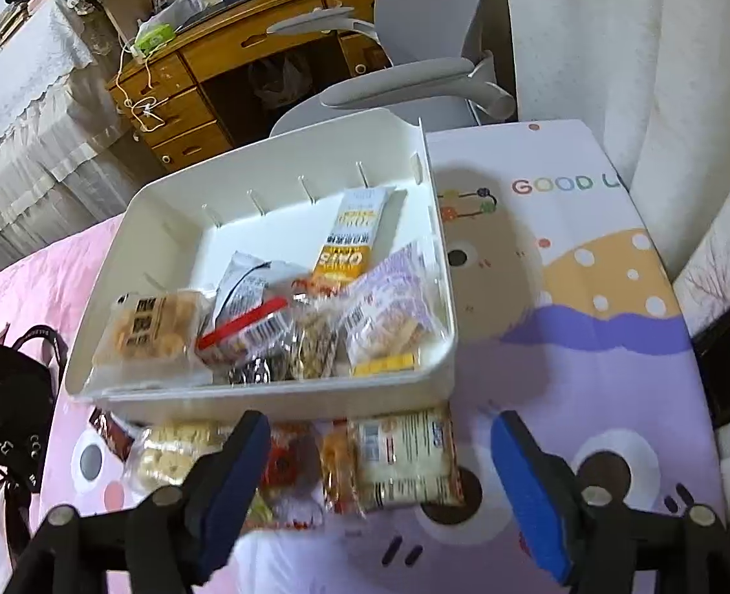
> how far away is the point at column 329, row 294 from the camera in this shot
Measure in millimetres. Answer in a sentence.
Looking through the camera, the point at column 329, row 294 is about 284mm away.
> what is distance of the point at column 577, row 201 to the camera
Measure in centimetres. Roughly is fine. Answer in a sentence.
Relative to the camera, the point at column 577, row 201 sits at a depth of 32cm.
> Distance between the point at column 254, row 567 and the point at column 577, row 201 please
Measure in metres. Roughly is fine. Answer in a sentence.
The 3D distance between the point at column 254, row 567 and the point at column 577, row 201 comes to 0.40m.
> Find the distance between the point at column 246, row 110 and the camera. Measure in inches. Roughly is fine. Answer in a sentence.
Relative to the camera, the point at column 246, row 110 sits at a depth of 56in.
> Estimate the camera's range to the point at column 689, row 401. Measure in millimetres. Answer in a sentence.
The depth of the point at column 689, row 401 is 200mm.
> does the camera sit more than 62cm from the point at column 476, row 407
no
